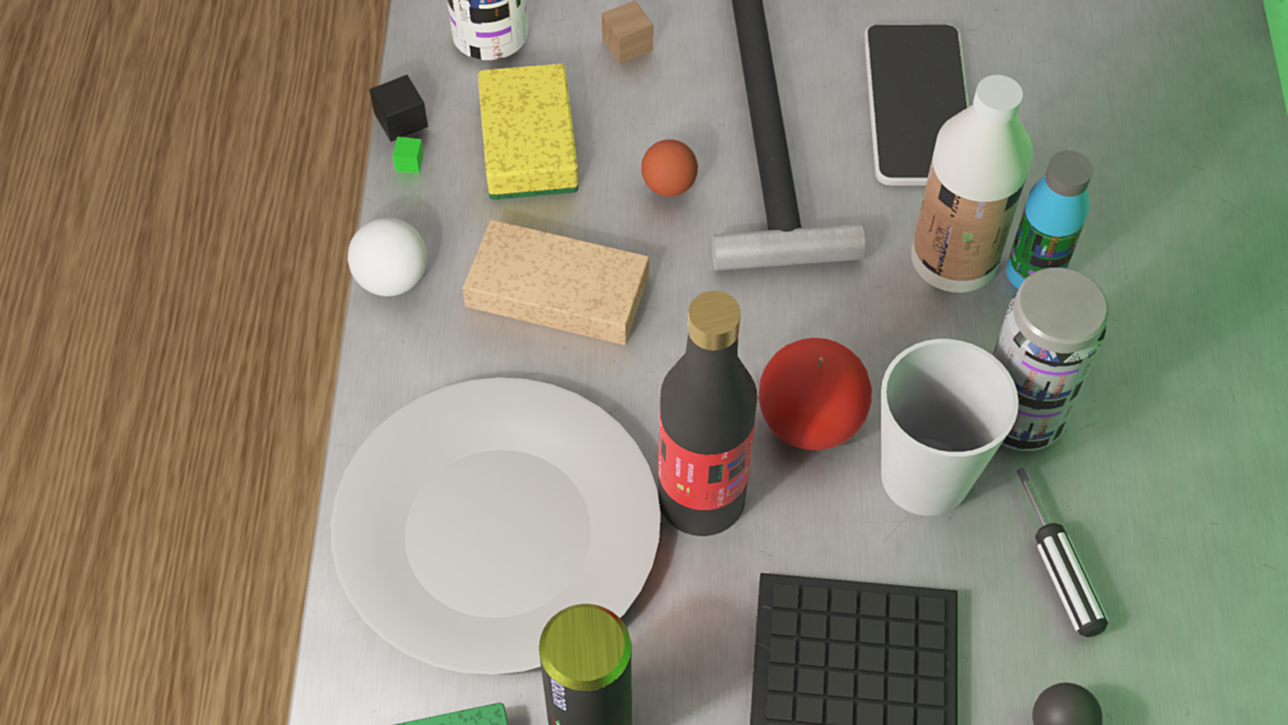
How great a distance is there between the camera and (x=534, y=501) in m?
1.177

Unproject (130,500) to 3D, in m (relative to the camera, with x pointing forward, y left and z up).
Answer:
(2.052, 0.610, -0.164)

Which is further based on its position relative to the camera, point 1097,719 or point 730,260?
point 730,260

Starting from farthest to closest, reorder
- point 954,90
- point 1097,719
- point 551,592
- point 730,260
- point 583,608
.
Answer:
point 954,90
point 730,260
point 551,592
point 1097,719
point 583,608

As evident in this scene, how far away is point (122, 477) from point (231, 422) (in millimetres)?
142

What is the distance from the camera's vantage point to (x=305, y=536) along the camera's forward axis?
2028mm

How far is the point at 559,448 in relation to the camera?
3.917 ft

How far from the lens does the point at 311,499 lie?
205.4 cm

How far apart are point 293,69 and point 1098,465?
152.5 cm

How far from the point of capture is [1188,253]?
1292 mm

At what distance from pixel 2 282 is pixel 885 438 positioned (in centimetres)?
147.4

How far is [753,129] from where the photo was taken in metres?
1.333

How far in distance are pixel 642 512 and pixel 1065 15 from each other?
1.903 ft

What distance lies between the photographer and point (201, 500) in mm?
2053

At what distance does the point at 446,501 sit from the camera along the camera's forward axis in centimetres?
117.7

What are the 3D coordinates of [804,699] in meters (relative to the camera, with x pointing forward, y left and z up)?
(1.090, -0.101, -0.213)

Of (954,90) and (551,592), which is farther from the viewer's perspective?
(954,90)

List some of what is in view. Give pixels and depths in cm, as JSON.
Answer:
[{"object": "screwdriver", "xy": [1066, 570], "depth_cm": 113.4}, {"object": "phone", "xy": [912, 95], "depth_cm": 136.0}]
